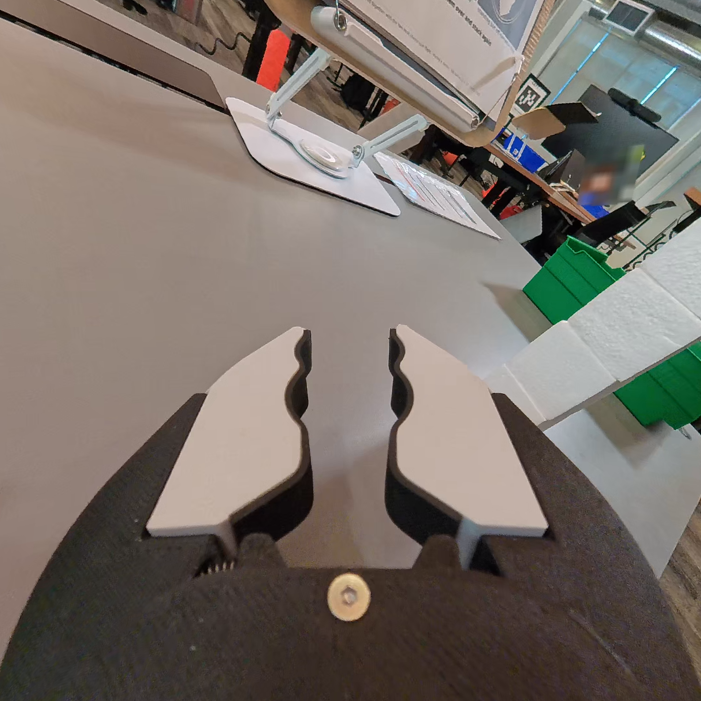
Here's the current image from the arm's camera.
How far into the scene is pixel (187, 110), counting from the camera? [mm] 374 mm.
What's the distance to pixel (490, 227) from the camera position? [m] I'd estimate 0.784 m.
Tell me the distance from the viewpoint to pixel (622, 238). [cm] It's roughly 405.5 cm from the lens.
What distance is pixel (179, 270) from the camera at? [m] Maybe 0.224 m.
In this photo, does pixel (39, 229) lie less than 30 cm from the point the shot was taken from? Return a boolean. true
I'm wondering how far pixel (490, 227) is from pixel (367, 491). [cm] Roughly 75.2 cm in a straight line.
